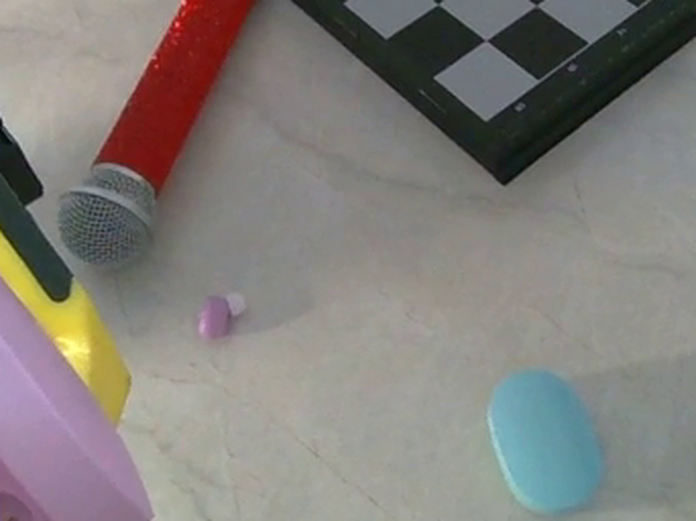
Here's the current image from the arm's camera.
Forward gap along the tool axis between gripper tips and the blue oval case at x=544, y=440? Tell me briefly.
Around 18.2 cm forward.
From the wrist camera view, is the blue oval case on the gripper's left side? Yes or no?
No.
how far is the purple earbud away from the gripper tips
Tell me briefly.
It measures 31.2 cm.
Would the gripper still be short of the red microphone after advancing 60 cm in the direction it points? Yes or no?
No.
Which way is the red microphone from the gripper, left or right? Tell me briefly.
Left, I think.
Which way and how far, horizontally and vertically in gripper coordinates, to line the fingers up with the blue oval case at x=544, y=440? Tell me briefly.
It's 7.9 cm right and 18.1 cm down.
